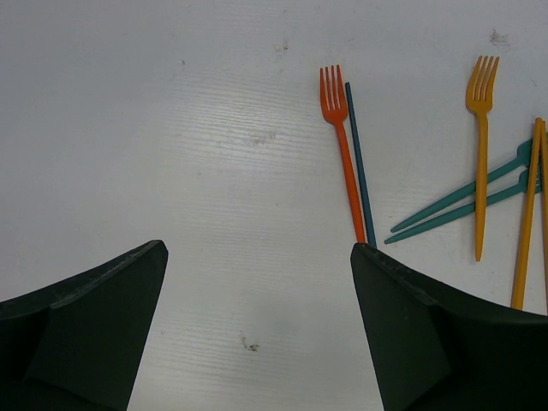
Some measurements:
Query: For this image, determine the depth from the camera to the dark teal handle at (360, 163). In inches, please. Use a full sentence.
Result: Seen from the camera, the dark teal handle at (360, 163) lies at a depth of 11.8 inches.
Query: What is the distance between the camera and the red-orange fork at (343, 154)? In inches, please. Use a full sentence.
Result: The red-orange fork at (343, 154) has a depth from the camera of 11.7 inches.
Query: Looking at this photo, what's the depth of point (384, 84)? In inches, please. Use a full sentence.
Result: The distance between the lens and point (384, 84) is 11.9 inches.
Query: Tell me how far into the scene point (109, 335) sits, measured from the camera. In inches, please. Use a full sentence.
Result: From where the picture was taken, point (109, 335) is about 3.9 inches away.
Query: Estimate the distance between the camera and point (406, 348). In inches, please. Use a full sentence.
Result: In camera coordinates, point (406, 348) has a depth of 3.6 inches.
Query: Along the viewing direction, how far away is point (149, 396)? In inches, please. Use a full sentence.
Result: Relative to the camera, point (149, 396) sits at a depth of 11.9 inches.
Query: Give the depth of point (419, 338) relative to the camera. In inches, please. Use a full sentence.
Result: Point (419, 338) sits 3.3 inches from the camera.
